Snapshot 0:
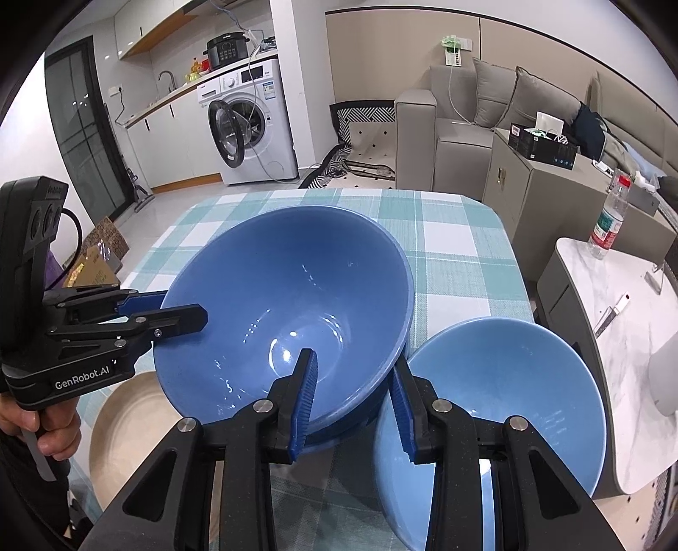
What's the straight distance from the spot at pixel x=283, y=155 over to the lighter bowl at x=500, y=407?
~167 cm
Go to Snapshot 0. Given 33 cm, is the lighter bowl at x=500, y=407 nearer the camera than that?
Yes
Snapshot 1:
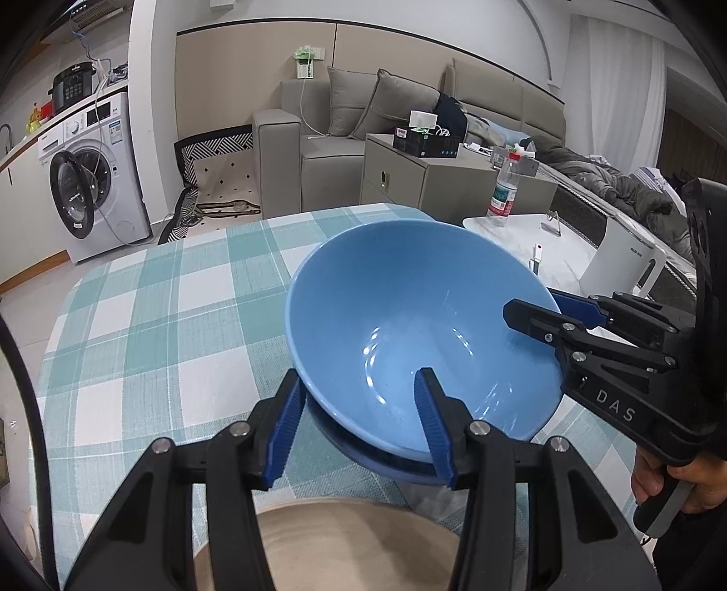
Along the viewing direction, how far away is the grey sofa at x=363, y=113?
~130 cm
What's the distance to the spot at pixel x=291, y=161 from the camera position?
~107 cm
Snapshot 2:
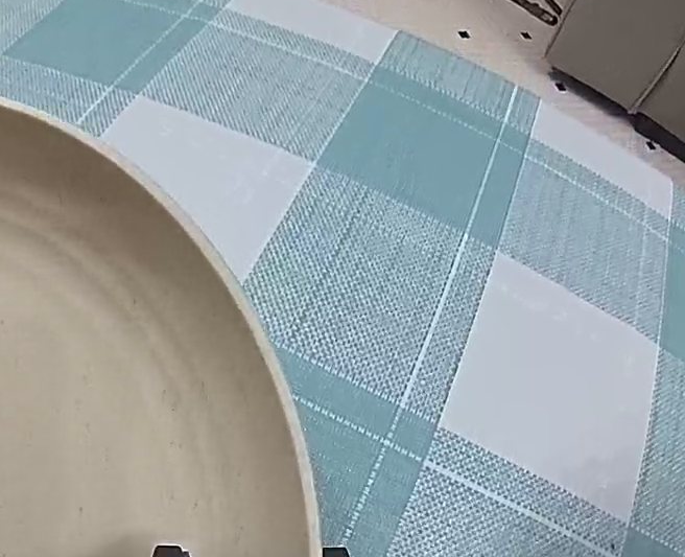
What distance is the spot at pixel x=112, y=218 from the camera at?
~12 cm
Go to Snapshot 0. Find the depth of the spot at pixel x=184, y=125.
~137 cm
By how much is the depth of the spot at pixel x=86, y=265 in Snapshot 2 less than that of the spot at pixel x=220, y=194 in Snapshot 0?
149 cm
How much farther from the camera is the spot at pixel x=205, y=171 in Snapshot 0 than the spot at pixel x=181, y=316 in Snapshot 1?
144 cm
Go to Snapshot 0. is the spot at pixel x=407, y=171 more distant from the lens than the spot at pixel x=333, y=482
Yes
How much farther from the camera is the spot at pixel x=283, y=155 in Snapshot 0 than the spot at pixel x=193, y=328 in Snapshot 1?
116 cm
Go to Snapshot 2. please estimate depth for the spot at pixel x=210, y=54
~26 cm
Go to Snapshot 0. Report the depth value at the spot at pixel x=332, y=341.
~20 cm
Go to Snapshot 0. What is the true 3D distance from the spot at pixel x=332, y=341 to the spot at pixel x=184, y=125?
~219 cm
